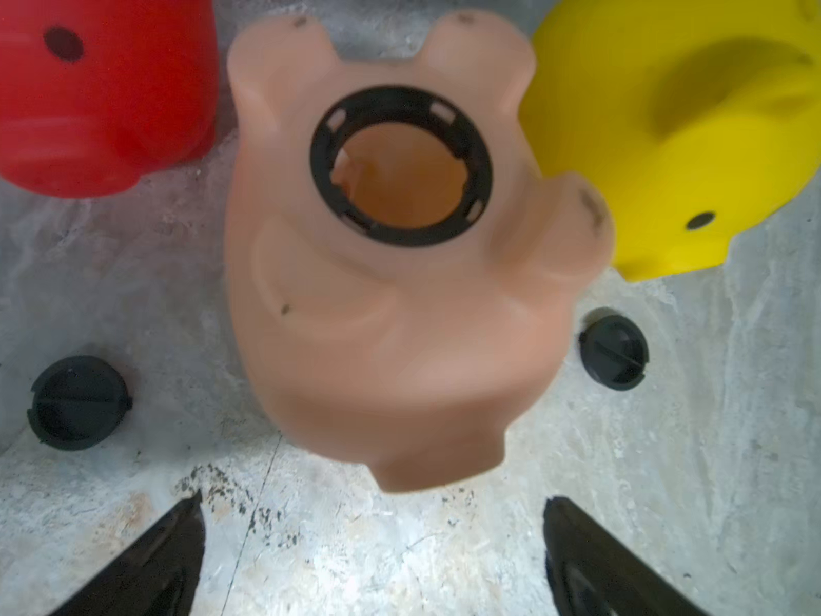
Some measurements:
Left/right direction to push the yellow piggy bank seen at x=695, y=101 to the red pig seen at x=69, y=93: left.
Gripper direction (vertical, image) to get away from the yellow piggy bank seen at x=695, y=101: down.
